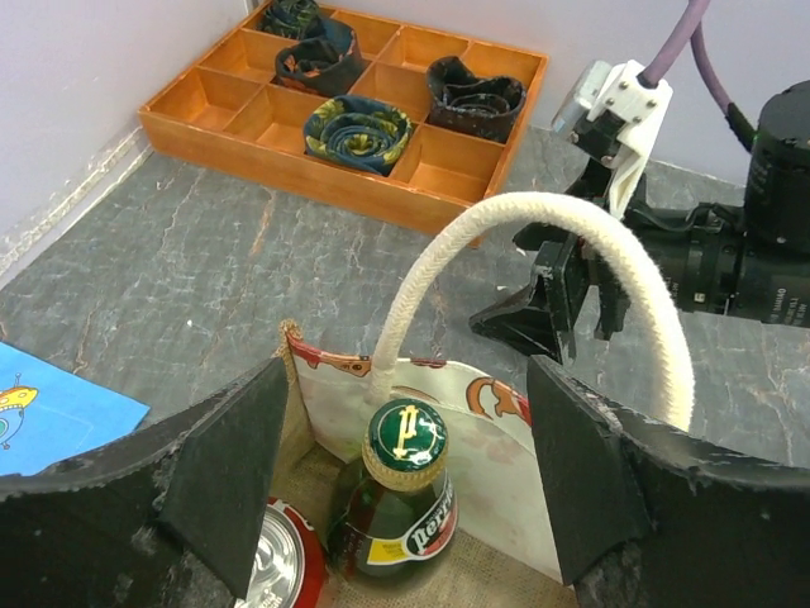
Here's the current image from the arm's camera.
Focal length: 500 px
fingers to the blue sheet seen at column 57, row 417 forward along the gripper's pointing direction:
3.0 inches
hand lateral shift for the blue sheet seen at column 57, row 417:
Left 9.5 inches
gripper tip distance to the can:
4.4 inches
distance from fingertips to the cap:
0.9 inches
